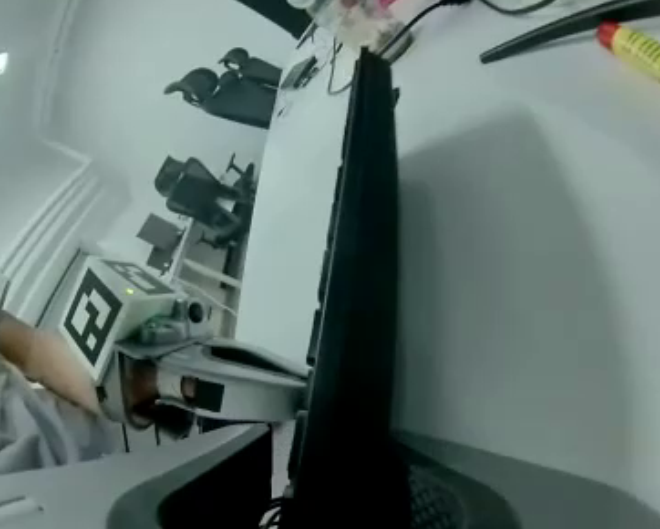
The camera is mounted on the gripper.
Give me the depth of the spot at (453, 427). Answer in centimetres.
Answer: 11.2 cm
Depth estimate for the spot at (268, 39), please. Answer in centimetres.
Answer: 226.1 cm
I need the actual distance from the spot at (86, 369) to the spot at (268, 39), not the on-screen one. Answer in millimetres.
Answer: 3132 mm
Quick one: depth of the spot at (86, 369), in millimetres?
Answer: 137 mm
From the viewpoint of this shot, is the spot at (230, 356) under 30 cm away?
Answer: yes
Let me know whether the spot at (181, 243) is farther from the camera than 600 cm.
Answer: no
